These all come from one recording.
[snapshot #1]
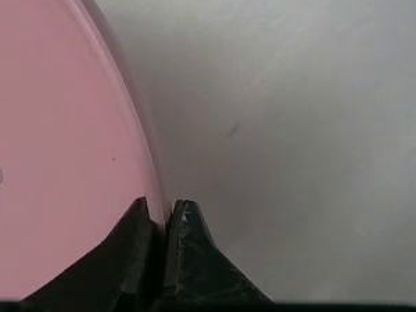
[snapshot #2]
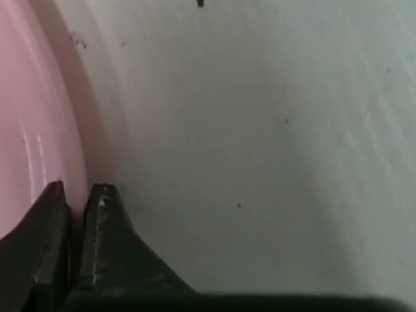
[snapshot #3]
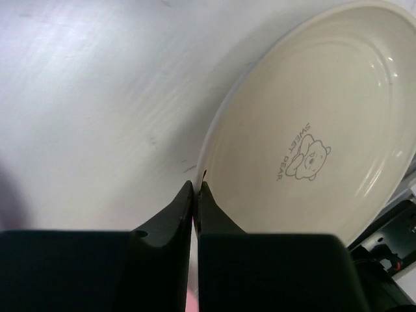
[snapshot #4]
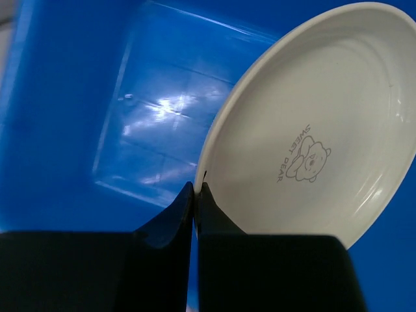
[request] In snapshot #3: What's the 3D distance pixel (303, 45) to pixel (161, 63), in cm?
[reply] They're about 8.6 centimetres apart.
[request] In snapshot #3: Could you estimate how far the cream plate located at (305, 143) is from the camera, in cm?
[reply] Its depth is about 18.2 centimetres.
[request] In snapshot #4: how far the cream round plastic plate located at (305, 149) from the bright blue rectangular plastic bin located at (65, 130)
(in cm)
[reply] approx 23.3 centimetres
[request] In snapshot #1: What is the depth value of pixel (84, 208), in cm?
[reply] 15.7 centimetres.
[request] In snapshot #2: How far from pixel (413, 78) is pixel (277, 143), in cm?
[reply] roughly 2.9 centimetres
